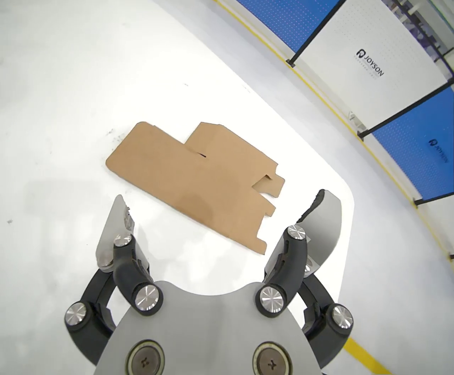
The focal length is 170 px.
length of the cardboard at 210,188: 9.2 in
